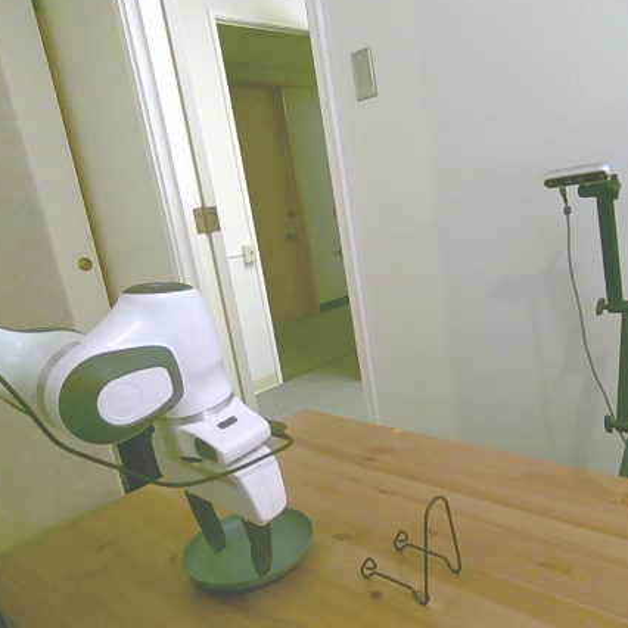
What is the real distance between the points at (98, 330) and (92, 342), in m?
0.018
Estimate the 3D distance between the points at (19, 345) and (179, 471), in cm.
21.9
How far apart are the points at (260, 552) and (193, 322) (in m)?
0.275
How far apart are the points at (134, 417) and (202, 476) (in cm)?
14.9
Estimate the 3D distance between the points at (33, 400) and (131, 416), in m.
0.100
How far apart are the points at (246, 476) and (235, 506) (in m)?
0.063
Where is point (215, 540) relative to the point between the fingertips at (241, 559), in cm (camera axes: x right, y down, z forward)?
-3.5, -1.8, 1.6
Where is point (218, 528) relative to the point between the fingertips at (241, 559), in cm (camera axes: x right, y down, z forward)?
-3.2, -3.2, 1.8
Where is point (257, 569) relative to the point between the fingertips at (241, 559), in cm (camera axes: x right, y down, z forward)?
3.0, -0.4, -4.2
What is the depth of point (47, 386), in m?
0.509
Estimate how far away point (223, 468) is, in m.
0.586
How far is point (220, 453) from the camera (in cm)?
56.8
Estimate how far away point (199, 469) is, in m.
0.647
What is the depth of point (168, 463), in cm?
68.8
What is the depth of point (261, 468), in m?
0.591
